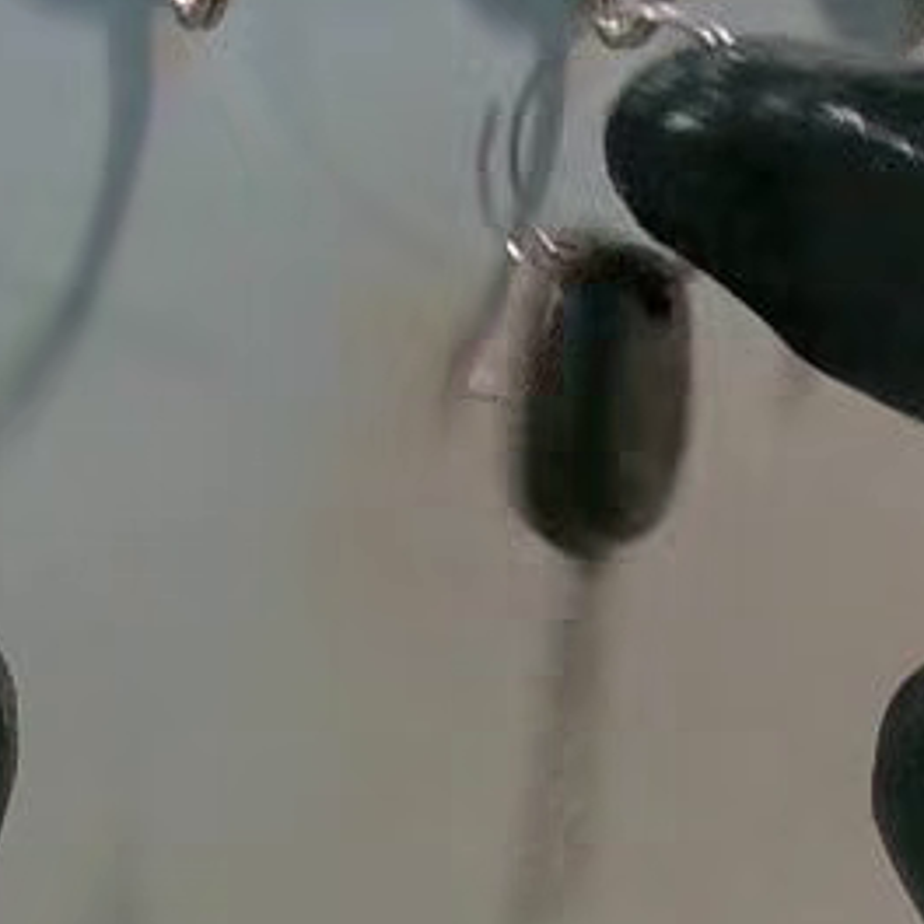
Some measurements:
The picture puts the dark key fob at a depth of 6 in.
